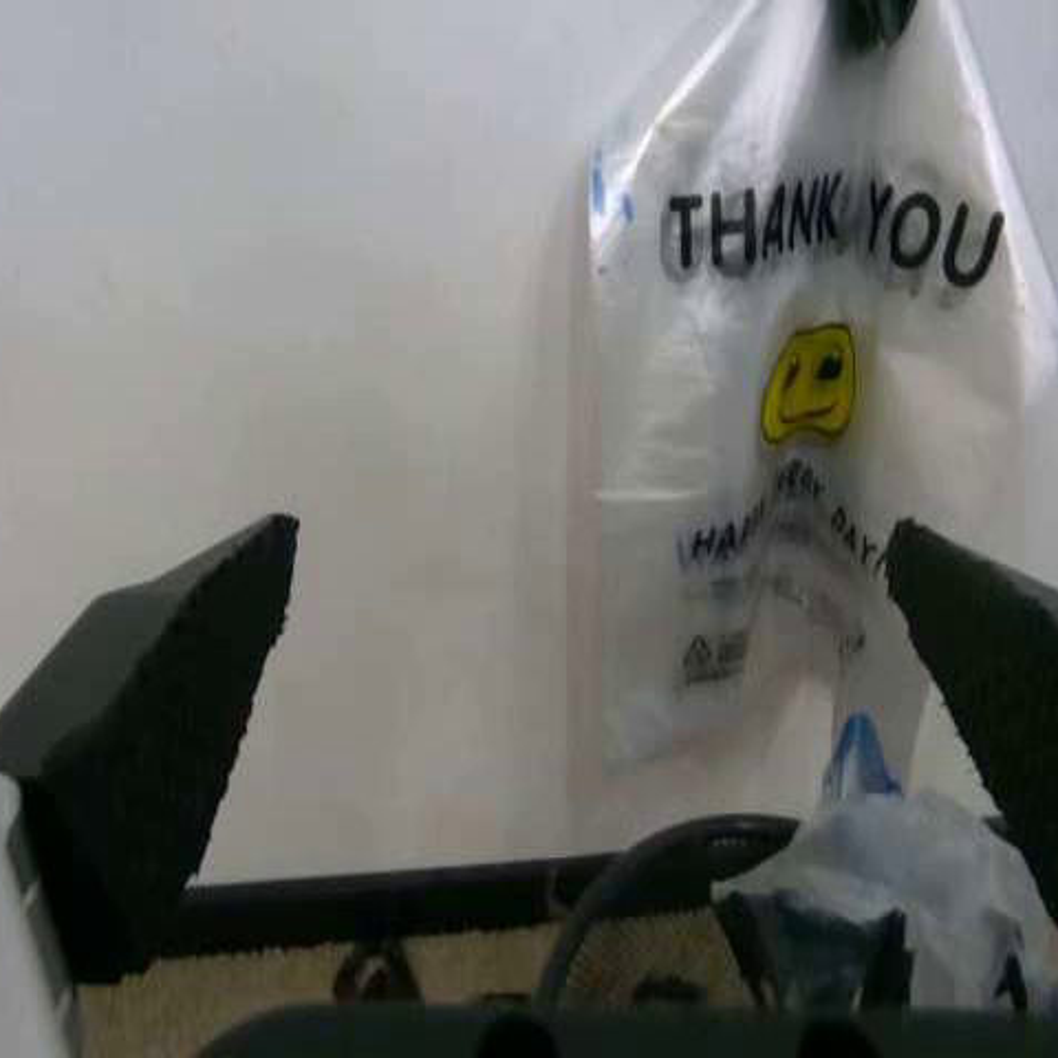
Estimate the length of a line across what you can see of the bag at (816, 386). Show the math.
Real size ~ 22.0 cm
Opposite edges: (598, 386), (1043, 386)
Apparent size = 1043 - 598 = 445 px
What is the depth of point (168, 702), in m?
0.087
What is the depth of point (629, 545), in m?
0.436
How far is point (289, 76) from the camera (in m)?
0.370
